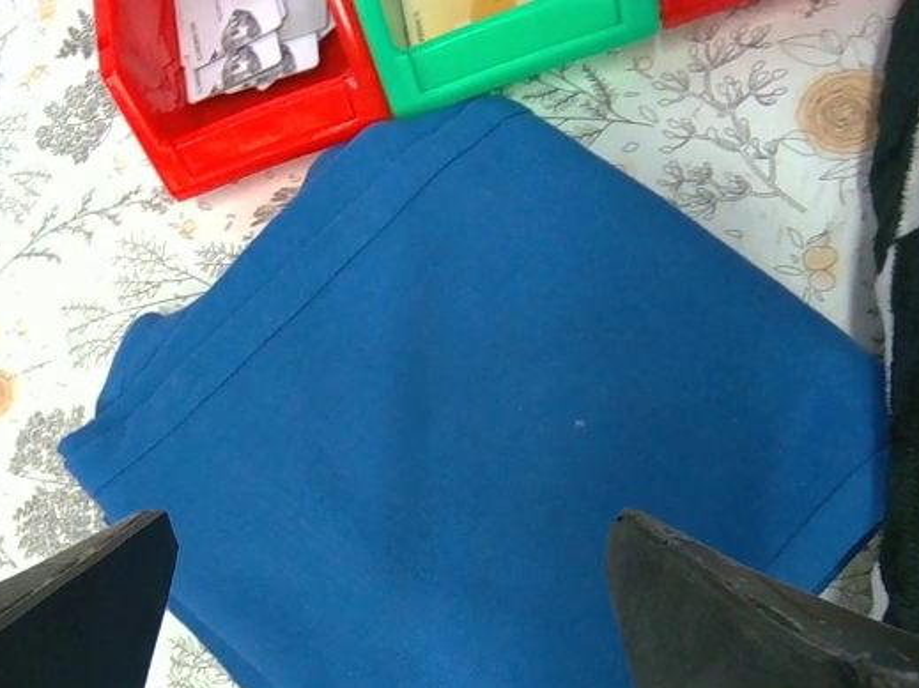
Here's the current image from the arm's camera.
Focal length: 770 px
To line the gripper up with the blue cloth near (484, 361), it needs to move 4cm right.
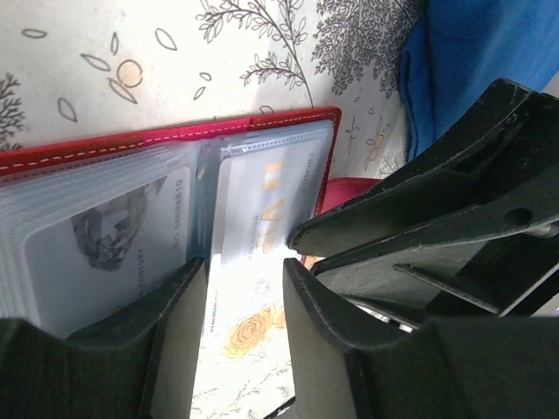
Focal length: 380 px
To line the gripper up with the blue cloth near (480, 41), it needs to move 11cm right.
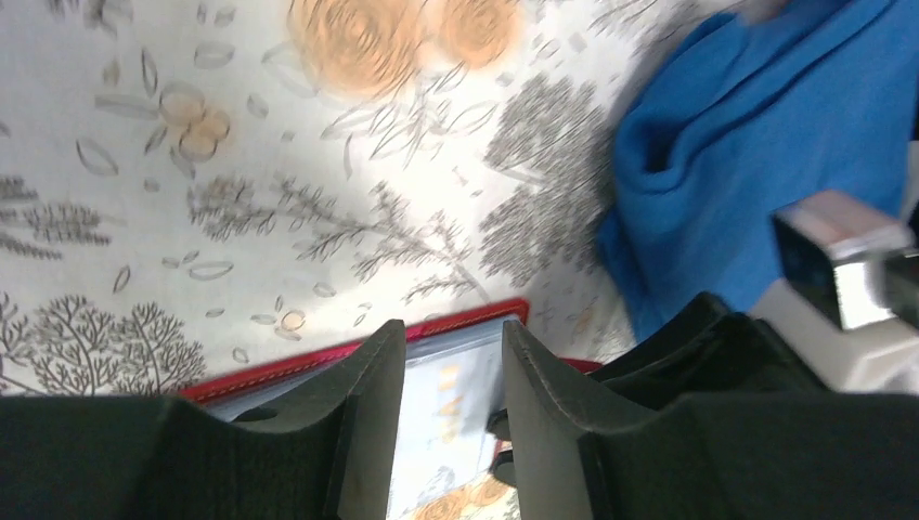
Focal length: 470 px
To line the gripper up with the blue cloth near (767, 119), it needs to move 15cm right.
